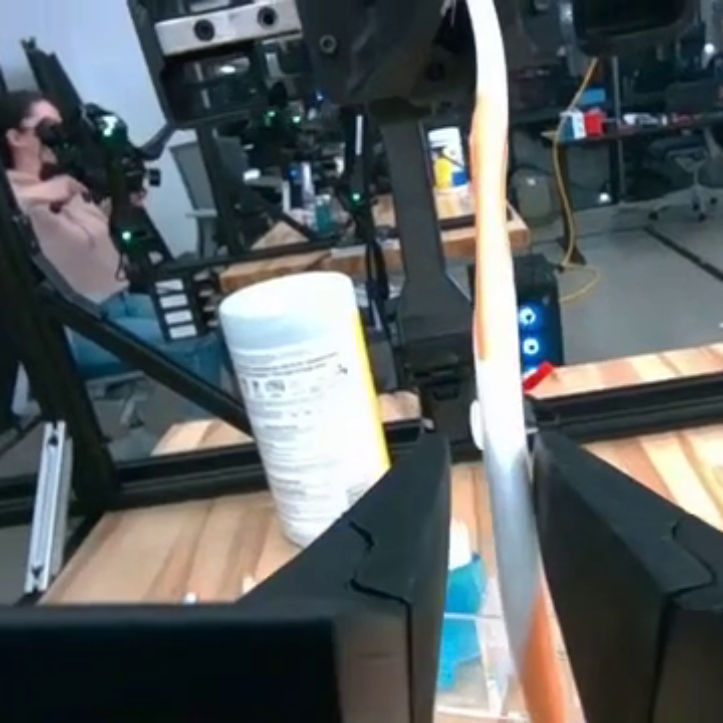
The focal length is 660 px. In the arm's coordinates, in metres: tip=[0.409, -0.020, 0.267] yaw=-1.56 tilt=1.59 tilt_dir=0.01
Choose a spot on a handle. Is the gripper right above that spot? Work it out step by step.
Handle: pixel (495, 402)
Where the gripper would land: (508, 496)
Offset right in the image ≈ 0.001 m
Offset up in the image ≈ 0.010 m
Image right, in the arm's axes = (cos(yaw), sin(yaw)) = (cos(-1.56), sin(-1.56)) = (0.011, -1.000)
Image up, in the arm's axes = (-sin(yaw), cos(yaw)) = (1.000, 0.011)
Move = offset right · image right + offset up · image up = 0.001 · (0.011, -1.000) + 0.010 · (1.000, 0.011) = (0.010, -0.001) m
Goal = tip + move = (0.409, -0.020) + (0.010, -0.001) = (0.419, -0.021) m
Distance to move = √(0.010² + (-0.001)²) = 0.010 m
Lined up (within 0.02 m)? 0.010 < 0.02, so yes
